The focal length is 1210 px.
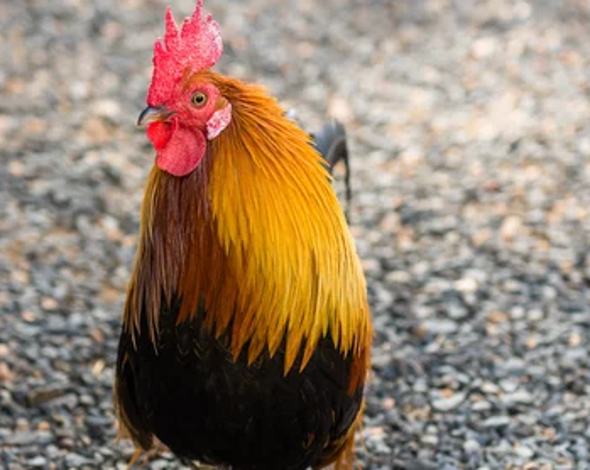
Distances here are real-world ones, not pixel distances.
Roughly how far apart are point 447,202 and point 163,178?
295 cm

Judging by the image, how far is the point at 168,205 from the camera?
3461mm

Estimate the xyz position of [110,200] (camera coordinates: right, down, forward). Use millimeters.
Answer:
(-929, -175, 6083)

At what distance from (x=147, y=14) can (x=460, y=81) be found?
214 centimetres

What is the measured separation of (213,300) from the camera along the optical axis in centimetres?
345

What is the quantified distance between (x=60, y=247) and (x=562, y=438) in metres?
2.49

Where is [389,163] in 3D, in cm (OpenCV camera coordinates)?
(51, -39, 662)

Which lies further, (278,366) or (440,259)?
(440,259)

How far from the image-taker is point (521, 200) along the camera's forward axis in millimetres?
6189

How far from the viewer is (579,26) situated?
7.95 m

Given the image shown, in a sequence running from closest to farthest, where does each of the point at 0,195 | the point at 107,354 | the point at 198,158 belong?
1. the point at 198,158
2. the point at 107,354
3. the point at 0,195

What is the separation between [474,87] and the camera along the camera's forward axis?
7.35 metres

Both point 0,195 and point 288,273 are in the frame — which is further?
point 0,195

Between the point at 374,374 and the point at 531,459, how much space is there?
76cm

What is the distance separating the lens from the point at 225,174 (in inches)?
133

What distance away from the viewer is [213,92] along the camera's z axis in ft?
11.1

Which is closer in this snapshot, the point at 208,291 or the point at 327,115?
the point at 208,291

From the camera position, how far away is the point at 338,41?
7.86m

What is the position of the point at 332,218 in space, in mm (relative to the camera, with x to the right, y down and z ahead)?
(108, -47, 3573)

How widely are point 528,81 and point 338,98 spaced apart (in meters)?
1.14

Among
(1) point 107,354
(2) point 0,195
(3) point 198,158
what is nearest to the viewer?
(3) point 198,158

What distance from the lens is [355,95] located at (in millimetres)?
7267

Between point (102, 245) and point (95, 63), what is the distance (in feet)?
6.68
